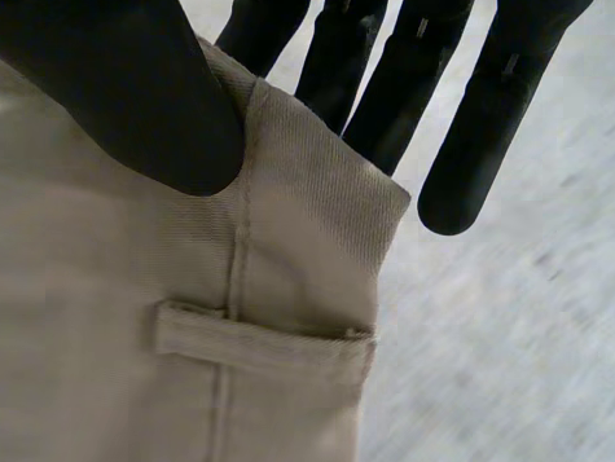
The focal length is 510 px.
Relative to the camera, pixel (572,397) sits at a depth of 586 mm.
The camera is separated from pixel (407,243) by 605 mm.
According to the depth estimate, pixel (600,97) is 749 mm from the camera.
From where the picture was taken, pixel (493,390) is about 568 mm away.
